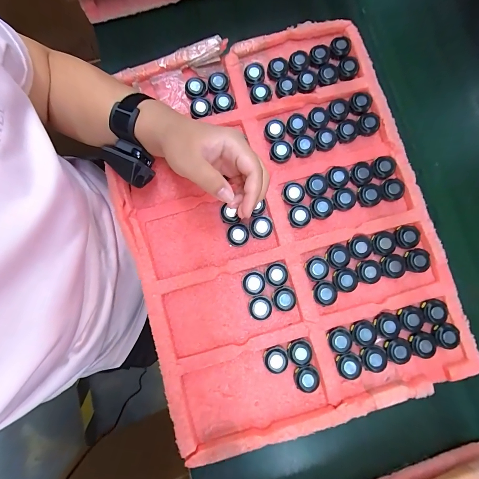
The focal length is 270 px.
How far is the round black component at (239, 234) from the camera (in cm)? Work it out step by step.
Opposite edges: (238, 222), (238, 246)
Physical size ≈ 3.1 cm
Apparent size = 246 − 222 = 24 px
Depth = focal length × physical size ÷ apparent size = 270 × 3.1 ÷ 24 = 34.9 cm
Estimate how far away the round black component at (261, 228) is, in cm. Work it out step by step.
Opposite edges: (261, 215), (261, 239)
Physical size ≈ 3.1 cm
Apparent size = 239 − 215 = 24 px
Depth = focal length × physical size ÷ apparent size = 270 × 3.1 ÷ 24 = 34.9 cm
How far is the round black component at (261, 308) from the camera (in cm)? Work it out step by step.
Opposite edges: (260, 296), (260, 320)
Physical size ≈ 3.0 cm
Apparent size = 320 − 296 = 24 px
Depth = focal length × physical size ÷ apparent size = 270 × 3.0 ÷ 24 = 33.8 cm
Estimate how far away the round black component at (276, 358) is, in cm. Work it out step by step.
Opposite edges: (276, 346), (276, 374)
Physical size ≈ 3.3 cm
Apparent size = 374 − 346 = 28 px
Depth = focal length × physical size ÷ apparent size = 270 × 3.3 ÷ 28 = 31.8 cm
